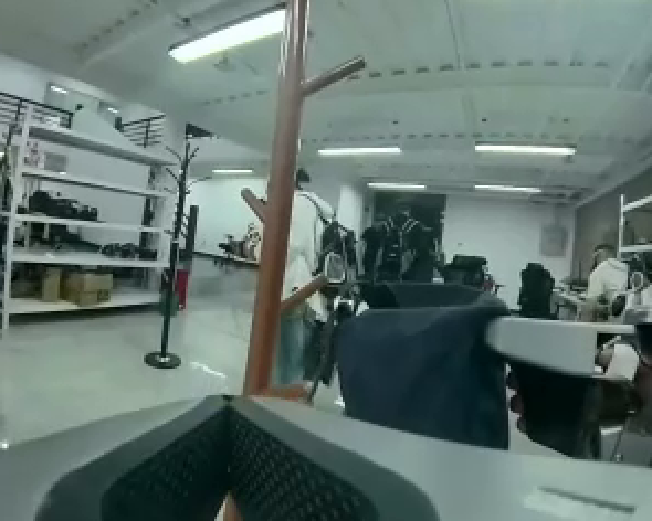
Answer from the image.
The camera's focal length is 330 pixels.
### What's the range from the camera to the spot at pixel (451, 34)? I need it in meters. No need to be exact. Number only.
2.5

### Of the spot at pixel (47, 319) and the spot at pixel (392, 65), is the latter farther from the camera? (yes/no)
yes

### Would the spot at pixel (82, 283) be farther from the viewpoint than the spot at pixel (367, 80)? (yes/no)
no

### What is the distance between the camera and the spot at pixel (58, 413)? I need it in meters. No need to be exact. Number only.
1.3

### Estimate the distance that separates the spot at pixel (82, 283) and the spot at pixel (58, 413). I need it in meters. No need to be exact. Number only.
1.6

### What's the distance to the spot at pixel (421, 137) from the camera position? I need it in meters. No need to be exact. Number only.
5.3

